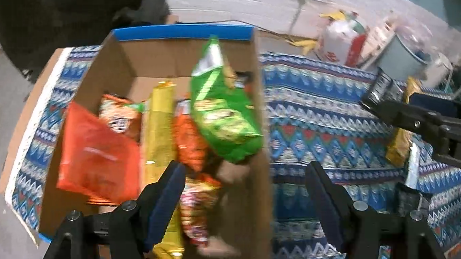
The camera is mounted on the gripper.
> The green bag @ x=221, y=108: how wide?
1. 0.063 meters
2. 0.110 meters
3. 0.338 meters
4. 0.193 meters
1
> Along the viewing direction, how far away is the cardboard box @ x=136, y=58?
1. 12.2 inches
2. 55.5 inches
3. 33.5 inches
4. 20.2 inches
1
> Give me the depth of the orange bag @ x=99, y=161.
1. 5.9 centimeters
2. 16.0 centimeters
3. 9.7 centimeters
2
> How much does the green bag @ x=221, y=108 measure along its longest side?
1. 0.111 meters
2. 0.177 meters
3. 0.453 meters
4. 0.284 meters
1
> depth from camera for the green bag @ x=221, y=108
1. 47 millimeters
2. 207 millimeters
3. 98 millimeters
2
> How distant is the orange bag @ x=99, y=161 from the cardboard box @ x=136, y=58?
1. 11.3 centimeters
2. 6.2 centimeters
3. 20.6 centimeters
3
